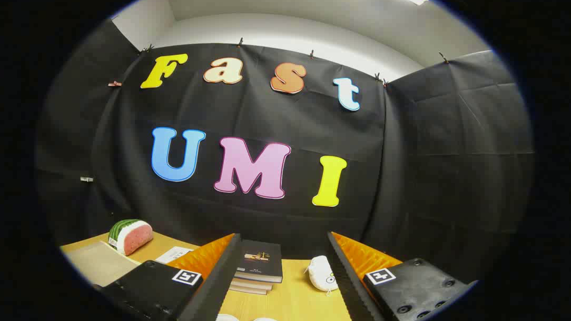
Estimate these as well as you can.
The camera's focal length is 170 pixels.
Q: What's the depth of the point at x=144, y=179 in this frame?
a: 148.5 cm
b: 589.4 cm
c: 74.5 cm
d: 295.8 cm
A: c
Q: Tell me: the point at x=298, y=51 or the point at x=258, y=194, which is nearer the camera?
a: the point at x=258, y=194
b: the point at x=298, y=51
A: a
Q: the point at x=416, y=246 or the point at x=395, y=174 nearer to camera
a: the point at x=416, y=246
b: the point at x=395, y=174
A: a
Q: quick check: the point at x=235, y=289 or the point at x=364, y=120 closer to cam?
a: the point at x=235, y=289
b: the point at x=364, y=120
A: a
